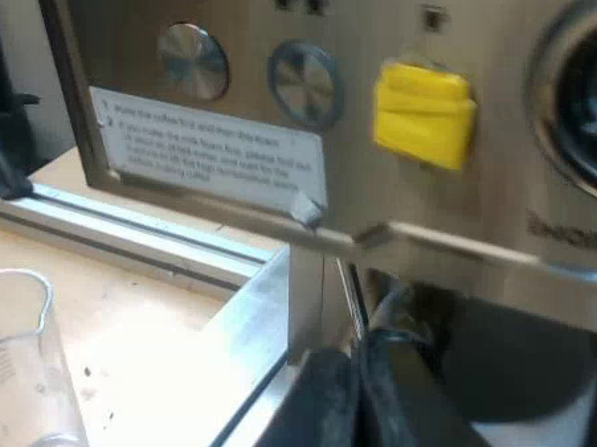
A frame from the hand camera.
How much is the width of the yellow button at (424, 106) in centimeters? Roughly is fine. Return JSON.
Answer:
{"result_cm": 2}
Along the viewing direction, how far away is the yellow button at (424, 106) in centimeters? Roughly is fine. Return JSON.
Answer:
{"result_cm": 17}
